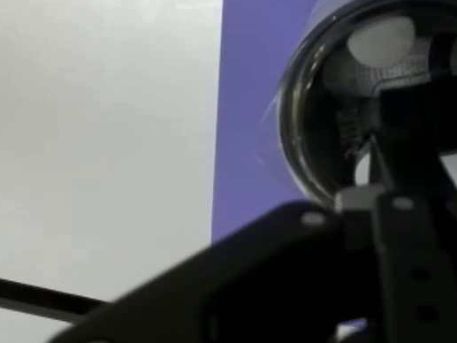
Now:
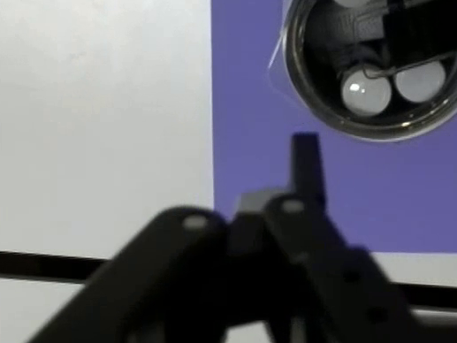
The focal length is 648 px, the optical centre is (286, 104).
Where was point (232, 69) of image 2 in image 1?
[242, 105]
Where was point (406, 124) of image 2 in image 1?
hidden
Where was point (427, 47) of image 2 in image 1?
out of view
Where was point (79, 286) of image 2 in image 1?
[57, 322]
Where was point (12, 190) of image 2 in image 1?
out of view
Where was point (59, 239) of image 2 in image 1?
[39, 269]
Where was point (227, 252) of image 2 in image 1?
on the gripper
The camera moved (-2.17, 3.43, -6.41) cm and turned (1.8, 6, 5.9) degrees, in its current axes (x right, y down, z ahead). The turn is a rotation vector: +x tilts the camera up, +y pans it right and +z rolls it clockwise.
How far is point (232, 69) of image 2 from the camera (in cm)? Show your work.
Match in image 1: (242, 105)
Lens distortion: small
Corrected for the turn = (242, 105) rotated by (-1.8, -6, -5.9) degrees = (175, 134)
Disparity in y = 134 - 69 = 65 px
Pixels from centre = 134 - 104 = 30 px
Depth = (focal length * move down - pixels from centre * move ahead) / disparity = (648 * 3.43 - 30 * (-6.41)) / 65 = (2222.64 - (-192.3)) / 65 = 2414.94 / 65 = 37.2 cm
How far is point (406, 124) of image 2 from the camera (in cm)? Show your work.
Match in image 1: hidden, so can't triangulate
Estimated depth ≈ 28.5 cm
